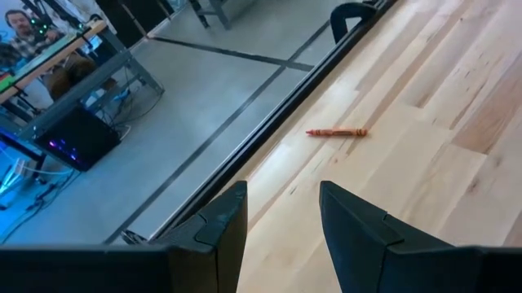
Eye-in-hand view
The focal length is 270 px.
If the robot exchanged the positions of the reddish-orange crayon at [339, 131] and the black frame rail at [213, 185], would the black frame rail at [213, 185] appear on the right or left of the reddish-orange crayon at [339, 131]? Right
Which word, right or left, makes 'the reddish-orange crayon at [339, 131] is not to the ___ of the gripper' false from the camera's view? Right
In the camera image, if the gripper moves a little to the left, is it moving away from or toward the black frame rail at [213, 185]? Toward
